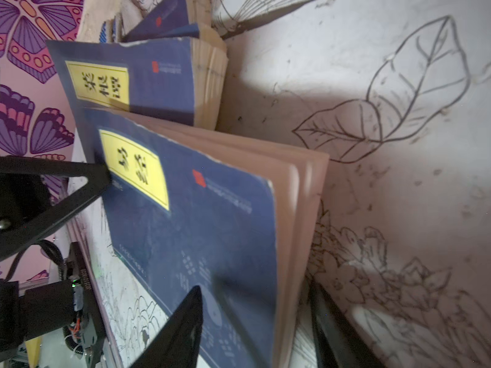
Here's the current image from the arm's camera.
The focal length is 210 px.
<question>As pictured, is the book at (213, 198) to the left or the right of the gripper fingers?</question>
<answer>Left.</answer>
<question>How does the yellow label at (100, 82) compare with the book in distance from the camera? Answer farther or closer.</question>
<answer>Farther.</answer>
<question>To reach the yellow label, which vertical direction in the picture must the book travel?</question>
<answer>Up.</answer>
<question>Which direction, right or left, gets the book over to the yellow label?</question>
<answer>Left.</answer>
